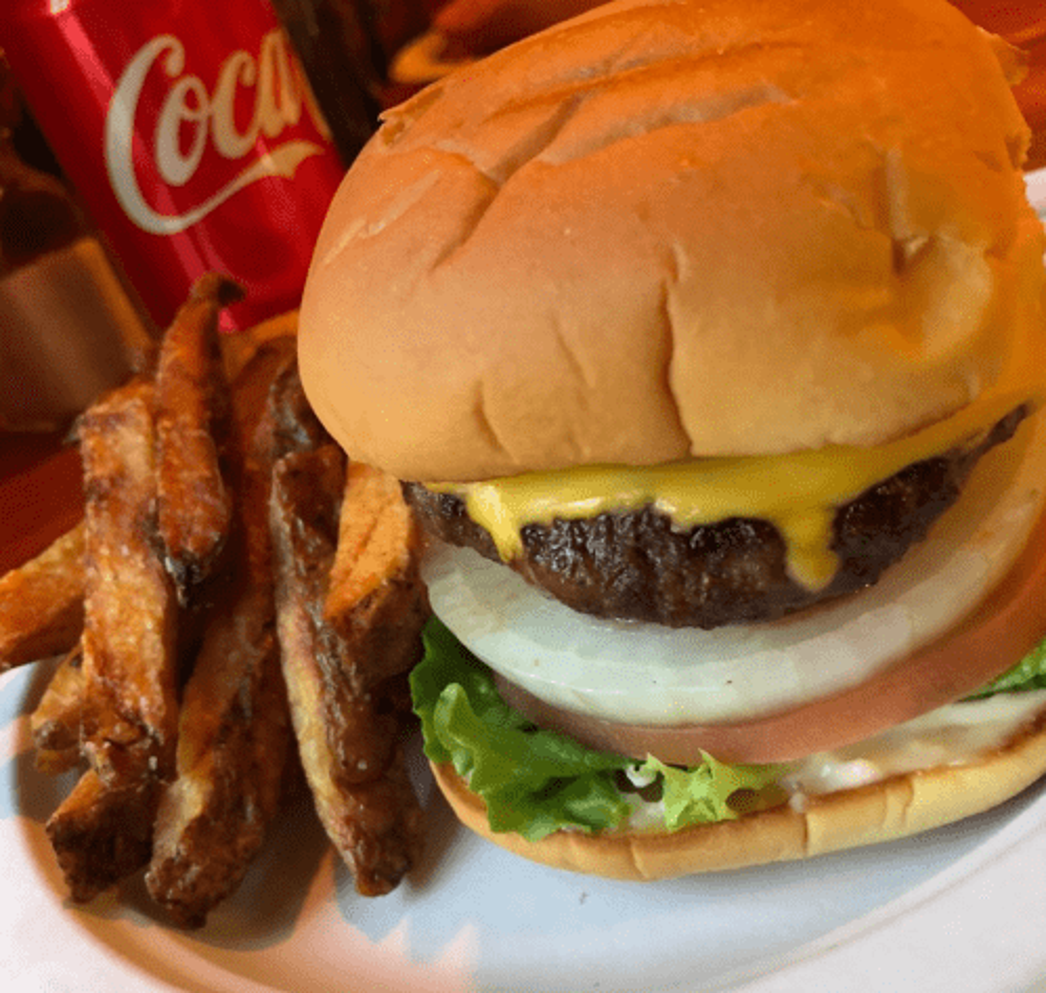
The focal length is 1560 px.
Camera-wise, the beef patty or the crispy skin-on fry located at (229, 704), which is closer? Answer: the beef patty
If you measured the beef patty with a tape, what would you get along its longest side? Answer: about 8.9 centimeters
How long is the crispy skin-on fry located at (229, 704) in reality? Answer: about 10.3 centimeters
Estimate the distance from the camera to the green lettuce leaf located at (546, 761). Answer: about 26.2 centimeters
